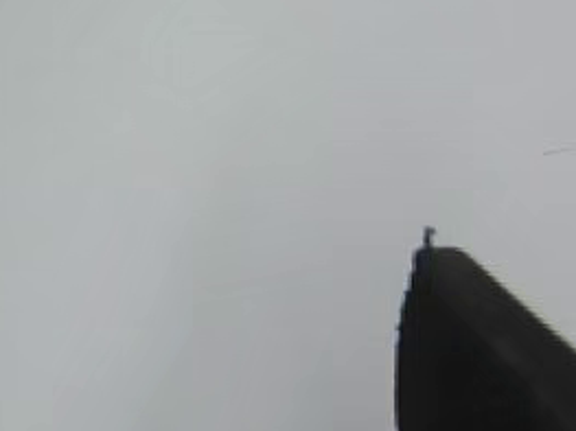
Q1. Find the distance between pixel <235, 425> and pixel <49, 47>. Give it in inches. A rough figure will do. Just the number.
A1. 6

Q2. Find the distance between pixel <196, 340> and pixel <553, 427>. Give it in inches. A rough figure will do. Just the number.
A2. 11

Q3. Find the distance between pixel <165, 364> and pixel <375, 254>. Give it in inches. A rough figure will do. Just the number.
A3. 3

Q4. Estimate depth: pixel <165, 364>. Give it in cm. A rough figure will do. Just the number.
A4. 36

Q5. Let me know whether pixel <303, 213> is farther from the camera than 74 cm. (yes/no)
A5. No

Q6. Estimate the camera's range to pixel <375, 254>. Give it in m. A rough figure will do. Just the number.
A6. 0.39

